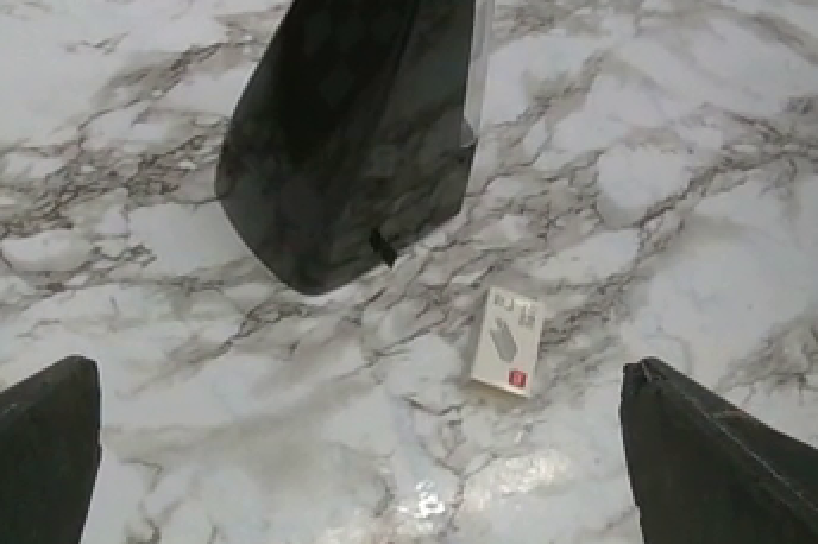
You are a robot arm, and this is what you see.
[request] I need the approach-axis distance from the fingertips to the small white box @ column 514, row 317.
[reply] Approx. 19.8 centimeters.
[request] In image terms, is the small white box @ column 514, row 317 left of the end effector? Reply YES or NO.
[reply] NO.
